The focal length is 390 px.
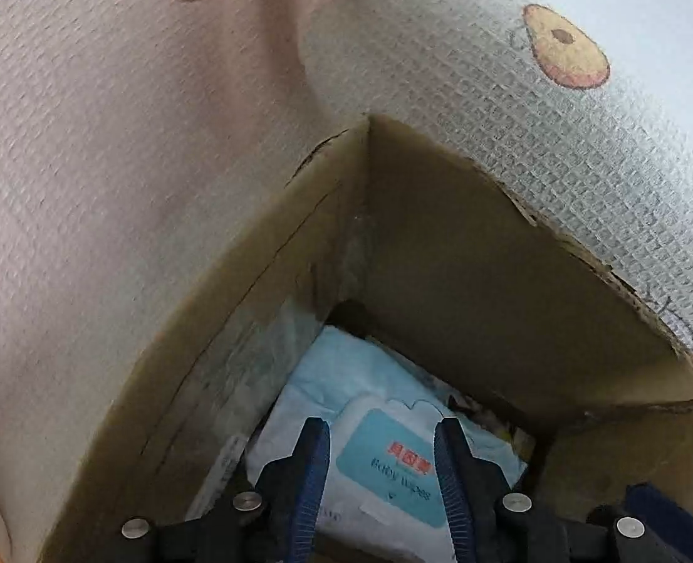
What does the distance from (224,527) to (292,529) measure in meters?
0.01

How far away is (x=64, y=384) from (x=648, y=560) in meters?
0.29

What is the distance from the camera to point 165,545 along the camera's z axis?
64 mm

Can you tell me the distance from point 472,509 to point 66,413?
251mm

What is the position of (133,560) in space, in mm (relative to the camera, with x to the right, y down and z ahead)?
(-47, 54, 55)

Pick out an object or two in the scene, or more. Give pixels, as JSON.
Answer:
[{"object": "cardboard box", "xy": [458, 265]}]

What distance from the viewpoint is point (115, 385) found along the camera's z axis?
0.702ft

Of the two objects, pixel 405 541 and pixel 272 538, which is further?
pixel 405 541

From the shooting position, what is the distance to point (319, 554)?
0.20 metres

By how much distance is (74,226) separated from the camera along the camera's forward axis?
204mm

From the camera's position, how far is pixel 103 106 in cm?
19.0

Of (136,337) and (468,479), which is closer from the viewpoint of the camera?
(468,479)

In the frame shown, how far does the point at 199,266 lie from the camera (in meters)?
0.25

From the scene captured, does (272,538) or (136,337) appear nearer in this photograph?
(272,538)

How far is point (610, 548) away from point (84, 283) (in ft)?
0.94

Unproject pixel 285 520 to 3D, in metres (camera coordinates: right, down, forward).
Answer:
(-0.014, 0.050, 0.070)

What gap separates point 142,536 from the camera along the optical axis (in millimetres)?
63

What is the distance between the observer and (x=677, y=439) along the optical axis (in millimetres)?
131
